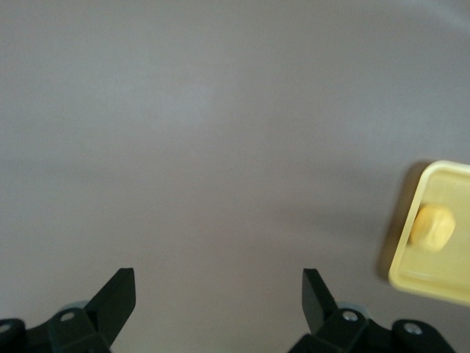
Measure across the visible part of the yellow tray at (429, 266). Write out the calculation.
Real span ≈ 26.8 cm
Opposite edges: (429, 165), (429, 296)
Span in the image = 296 − 165 = 131 px
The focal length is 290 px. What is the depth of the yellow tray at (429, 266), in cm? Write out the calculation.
Distance from the camera = focal length × real span ÷ span in the image = 290 × 26.8 ÷ 131 = 59.3 cm
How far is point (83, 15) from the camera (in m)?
0.554
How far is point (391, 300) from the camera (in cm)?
60.1
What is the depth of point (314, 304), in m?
0.126
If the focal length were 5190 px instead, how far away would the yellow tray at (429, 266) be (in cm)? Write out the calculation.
Distance from the camera = focal length × real span ÷ span in the image = 5190 × 26.8 ÷ 131 = 1061.8 cm
